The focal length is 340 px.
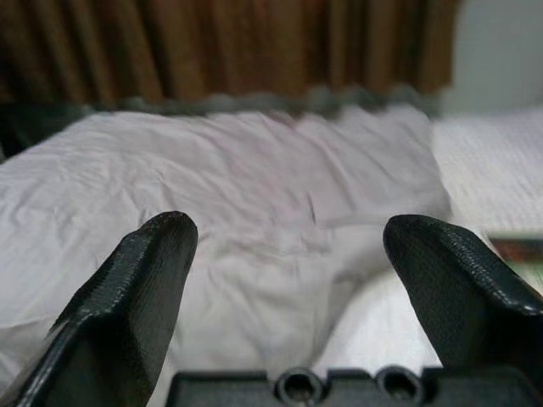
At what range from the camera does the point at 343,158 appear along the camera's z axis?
0.858 m

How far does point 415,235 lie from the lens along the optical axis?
88 millimetres

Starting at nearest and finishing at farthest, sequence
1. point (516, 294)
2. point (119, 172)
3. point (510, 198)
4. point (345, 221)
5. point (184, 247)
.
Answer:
point (516, 294)
point (184, 247)
point (345, 221)
point (510, 198)
point (119, 172)

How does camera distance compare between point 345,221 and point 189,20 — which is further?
point 189,20

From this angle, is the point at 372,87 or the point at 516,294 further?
the point at 372,87

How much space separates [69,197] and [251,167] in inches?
17.46

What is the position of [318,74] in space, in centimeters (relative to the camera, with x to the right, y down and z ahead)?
(14.6, -40.6, 110.0)

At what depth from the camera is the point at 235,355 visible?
40.9cm

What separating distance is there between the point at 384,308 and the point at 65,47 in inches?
51.00

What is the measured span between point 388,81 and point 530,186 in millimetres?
500

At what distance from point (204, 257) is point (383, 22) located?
2.718 feet

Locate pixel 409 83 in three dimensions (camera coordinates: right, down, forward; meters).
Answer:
(0.428, -0.369, 1.077)

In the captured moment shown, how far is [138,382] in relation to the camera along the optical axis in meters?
0.067

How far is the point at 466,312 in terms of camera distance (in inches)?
2.65

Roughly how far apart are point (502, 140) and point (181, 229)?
1.059 metres

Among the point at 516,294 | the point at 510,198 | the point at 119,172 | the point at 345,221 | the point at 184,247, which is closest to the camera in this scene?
the point at 516,294

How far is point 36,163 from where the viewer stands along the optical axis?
39.58 inches

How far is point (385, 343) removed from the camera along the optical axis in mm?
434

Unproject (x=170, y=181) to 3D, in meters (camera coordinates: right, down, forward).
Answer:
(-0.253, -0.047, 0.849)

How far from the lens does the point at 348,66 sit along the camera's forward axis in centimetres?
105.1

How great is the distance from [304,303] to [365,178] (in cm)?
39.8

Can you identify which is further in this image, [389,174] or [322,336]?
[389,174]

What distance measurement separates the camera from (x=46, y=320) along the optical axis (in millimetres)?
501
